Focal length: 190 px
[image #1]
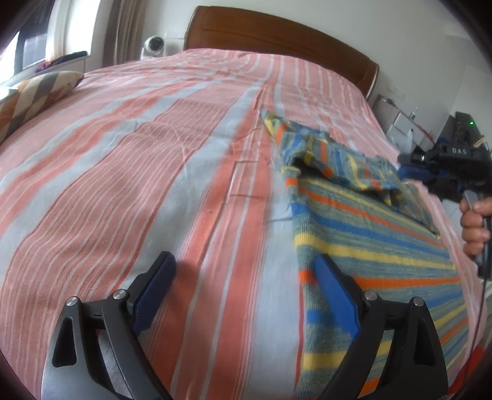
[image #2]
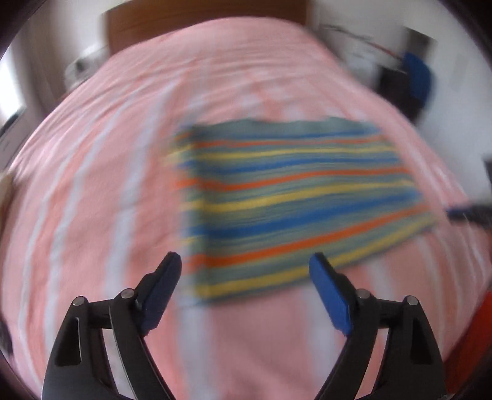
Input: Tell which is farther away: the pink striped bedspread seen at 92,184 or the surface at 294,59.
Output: surface at 294,59
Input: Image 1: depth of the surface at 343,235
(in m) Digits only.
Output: 0.150
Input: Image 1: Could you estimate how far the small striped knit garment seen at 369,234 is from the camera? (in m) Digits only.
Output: 0.159
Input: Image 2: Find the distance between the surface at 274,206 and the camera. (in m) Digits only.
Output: 0.211
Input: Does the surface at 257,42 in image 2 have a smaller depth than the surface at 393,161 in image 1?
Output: Nope
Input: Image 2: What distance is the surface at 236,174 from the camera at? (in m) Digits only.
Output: 0.239
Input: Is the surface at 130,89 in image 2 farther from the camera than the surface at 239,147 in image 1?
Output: Yep
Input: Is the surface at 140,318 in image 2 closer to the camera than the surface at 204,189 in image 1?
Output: Yep
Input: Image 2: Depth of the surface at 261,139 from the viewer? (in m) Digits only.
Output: 0.285
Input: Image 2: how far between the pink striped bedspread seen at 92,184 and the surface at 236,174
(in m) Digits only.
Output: 0.223
